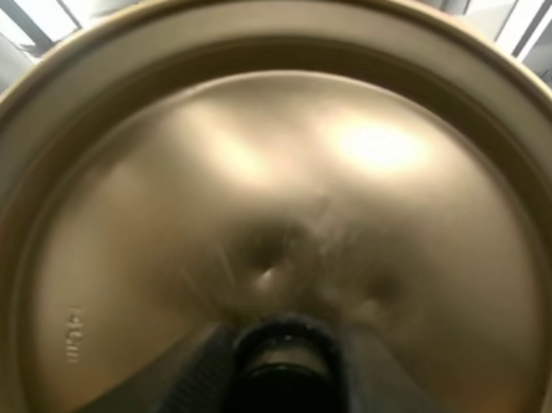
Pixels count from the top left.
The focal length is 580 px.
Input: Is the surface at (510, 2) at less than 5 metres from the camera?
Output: yes
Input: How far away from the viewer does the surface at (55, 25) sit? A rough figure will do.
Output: 2.1 metres
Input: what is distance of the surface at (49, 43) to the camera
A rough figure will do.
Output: 2.2 metres
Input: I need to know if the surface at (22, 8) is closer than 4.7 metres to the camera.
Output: yes
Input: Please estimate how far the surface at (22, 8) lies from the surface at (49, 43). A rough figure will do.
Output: 0.2 metres
